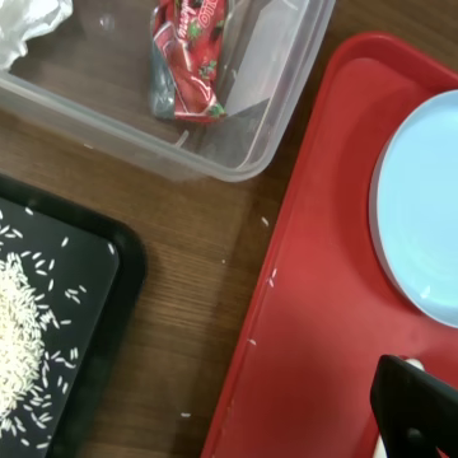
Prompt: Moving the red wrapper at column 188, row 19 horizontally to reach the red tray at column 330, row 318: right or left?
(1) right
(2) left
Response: 1

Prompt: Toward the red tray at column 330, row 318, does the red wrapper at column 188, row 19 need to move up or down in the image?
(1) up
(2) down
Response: 2

